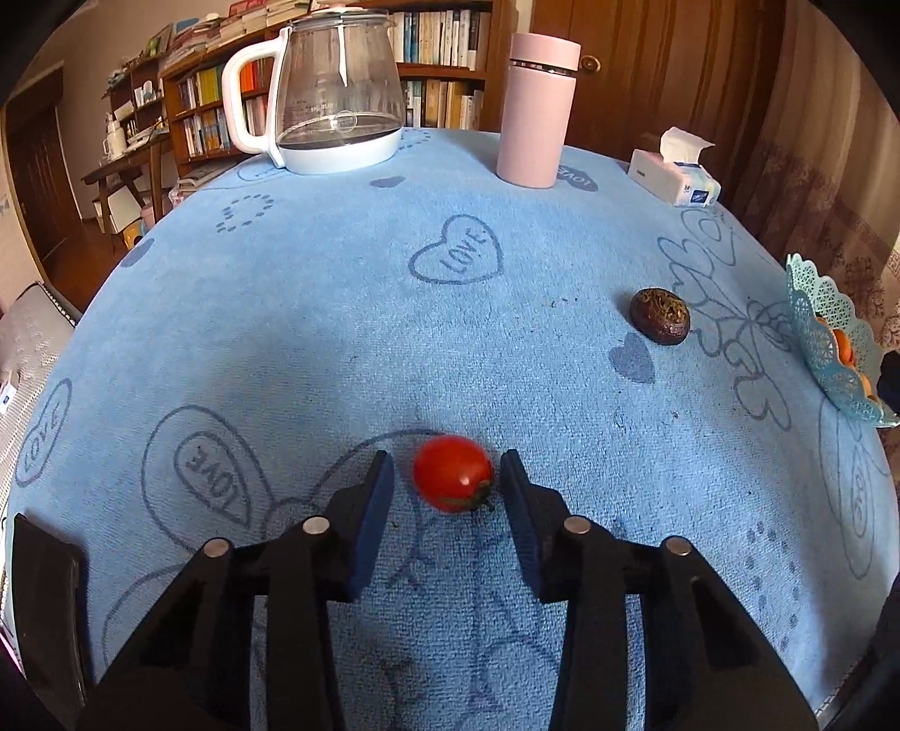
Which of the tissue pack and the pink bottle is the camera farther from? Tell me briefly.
The tissue pack is the farther one.
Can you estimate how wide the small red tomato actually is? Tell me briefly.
Maybe 2.6 centimetres.
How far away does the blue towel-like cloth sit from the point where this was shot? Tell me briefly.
The blue towel-like cloth sits about 16.4 centimetres away.
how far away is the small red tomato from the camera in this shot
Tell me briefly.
It's about 10.7 centimetres away.
